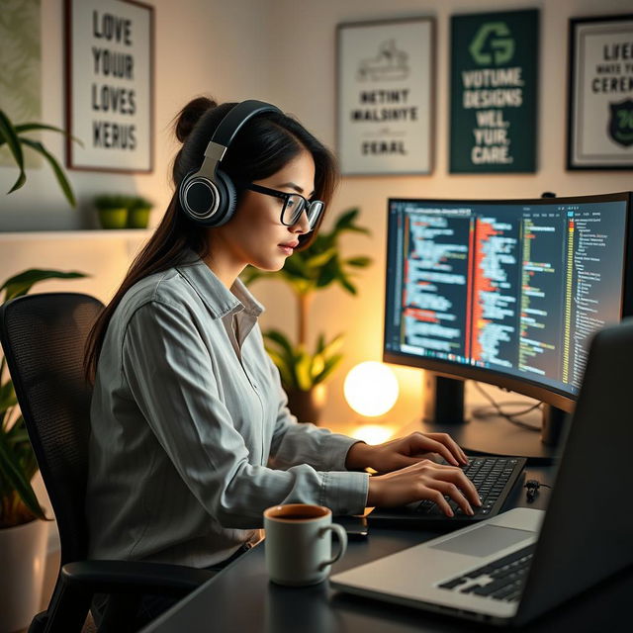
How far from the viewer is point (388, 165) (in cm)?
385

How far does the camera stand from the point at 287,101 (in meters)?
4.02

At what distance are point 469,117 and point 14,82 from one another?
1866mm

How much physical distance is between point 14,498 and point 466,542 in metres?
1.68

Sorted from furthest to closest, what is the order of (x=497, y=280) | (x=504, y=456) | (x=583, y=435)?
(x=497, y=280) > (x=504, y=456) > (x=583, y=435)

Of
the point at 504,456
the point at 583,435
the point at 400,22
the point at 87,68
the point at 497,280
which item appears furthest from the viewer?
the point at 400,22

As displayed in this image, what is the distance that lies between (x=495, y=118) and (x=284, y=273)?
3.54ft

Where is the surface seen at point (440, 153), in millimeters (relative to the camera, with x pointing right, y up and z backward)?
(532, 697, -3781)

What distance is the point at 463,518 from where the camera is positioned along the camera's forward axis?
3.74 feet

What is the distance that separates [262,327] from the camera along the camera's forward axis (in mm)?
4184

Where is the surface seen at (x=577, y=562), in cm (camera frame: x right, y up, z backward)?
(24, -22, -81)

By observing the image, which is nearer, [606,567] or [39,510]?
[606,567]

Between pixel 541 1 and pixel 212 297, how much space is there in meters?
2.69

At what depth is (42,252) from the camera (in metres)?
2.80

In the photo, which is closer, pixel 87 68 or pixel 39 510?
pixel 39 510

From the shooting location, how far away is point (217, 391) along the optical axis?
4.12ft

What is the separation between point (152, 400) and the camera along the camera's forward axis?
3.99 feet

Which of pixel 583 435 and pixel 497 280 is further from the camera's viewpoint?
pixel 497 280

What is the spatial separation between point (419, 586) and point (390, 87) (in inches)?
125

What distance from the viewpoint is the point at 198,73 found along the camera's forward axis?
356 centimetres

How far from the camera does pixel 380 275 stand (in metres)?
3.91

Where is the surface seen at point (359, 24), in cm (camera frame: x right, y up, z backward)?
(19, 127, -383)

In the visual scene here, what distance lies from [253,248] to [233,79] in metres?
2.51
